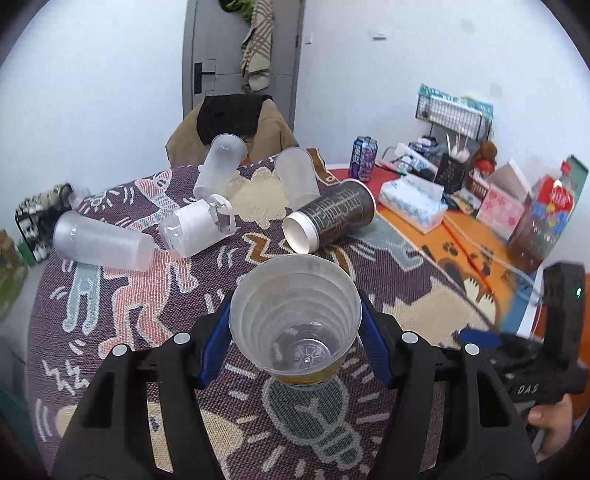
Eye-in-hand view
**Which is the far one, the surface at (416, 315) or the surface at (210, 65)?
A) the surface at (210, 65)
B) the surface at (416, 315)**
A

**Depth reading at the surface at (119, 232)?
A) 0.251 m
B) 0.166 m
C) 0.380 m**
A

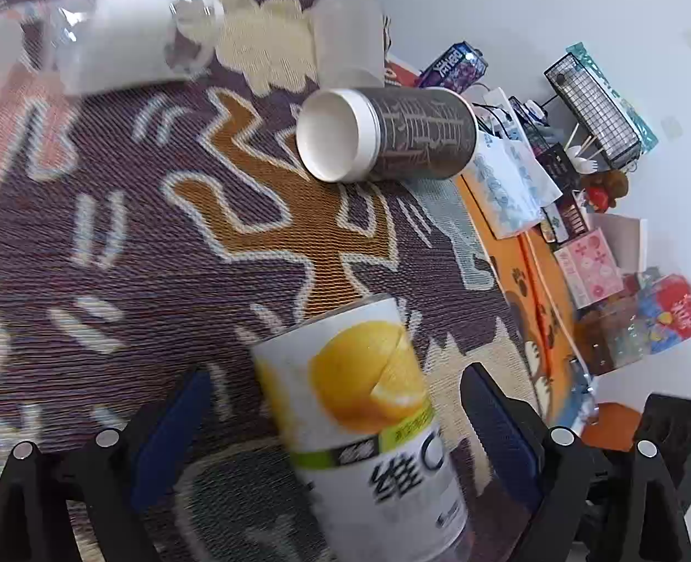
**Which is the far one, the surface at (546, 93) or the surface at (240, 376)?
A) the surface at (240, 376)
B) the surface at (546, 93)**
B

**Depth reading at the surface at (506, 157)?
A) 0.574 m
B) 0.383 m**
B

